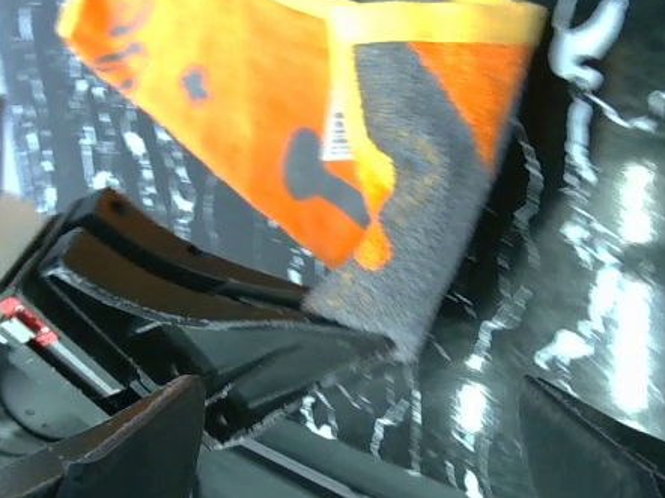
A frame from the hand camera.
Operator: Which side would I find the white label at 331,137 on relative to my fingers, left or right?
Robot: Left
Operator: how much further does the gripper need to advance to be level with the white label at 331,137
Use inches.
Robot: 6.3 inches
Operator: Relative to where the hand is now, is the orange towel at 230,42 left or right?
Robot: Left
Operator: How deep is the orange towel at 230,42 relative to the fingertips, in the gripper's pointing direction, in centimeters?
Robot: 23.4 centimeters
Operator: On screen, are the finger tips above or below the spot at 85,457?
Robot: Above
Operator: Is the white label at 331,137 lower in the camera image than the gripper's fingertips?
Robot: No
